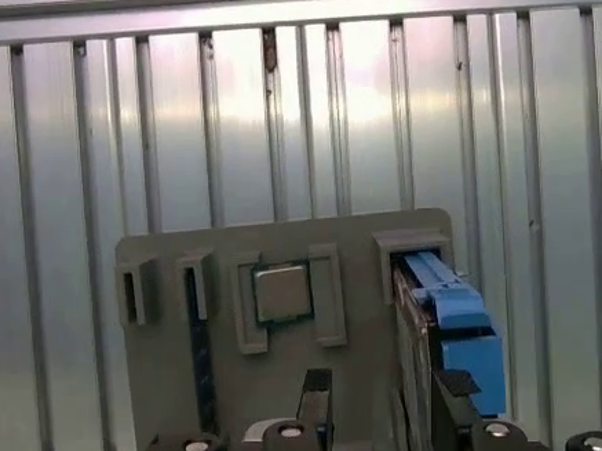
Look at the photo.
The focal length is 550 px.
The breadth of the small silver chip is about 3.2 centimetres.
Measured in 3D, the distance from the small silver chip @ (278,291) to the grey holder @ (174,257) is 6.9 centimetres.
